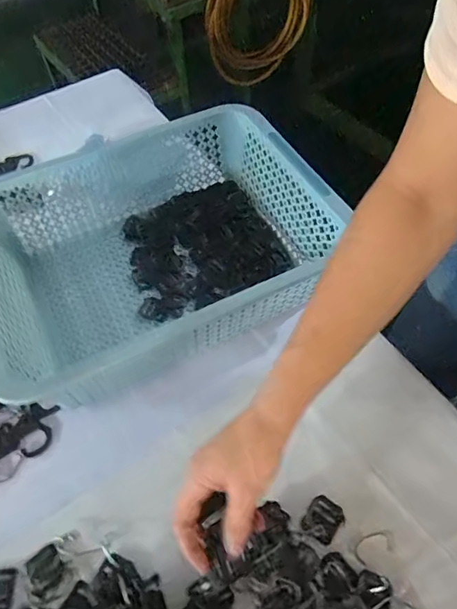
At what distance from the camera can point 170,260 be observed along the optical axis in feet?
1.990

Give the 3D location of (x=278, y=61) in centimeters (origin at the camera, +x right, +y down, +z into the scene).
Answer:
(18.1, -87.3, 160.1)

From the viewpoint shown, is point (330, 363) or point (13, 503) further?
point (13, 503)

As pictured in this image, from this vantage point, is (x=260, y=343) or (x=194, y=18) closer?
(x=260, y=343)

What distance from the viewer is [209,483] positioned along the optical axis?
0.352 meters

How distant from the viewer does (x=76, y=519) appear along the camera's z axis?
0.448m

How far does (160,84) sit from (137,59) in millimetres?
106

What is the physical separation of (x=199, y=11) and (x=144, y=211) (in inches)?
45.60

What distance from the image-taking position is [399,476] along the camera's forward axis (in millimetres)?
467

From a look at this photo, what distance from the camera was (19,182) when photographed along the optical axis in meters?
0.545

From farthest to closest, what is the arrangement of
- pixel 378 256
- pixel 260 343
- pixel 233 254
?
pixel 233 254, pixel 260 343, pixel 378 256

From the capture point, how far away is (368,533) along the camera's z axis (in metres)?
0.437

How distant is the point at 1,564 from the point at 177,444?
7.27 inches

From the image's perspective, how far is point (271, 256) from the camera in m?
0.602

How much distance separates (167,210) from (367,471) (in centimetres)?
41.9

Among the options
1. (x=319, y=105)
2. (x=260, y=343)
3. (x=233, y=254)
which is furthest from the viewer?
(x=319, y=105)

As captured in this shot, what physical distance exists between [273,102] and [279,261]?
1.344 m

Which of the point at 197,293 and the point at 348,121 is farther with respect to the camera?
the point at 348,121

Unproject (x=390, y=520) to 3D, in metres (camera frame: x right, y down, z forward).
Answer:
(0.150, 0.199, 0.443)

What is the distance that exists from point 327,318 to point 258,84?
1.525 metres

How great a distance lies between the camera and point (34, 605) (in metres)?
0.412

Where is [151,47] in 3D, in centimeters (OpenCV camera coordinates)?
(-25.8, -86.7, 150.1)

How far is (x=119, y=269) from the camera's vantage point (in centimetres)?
59.8
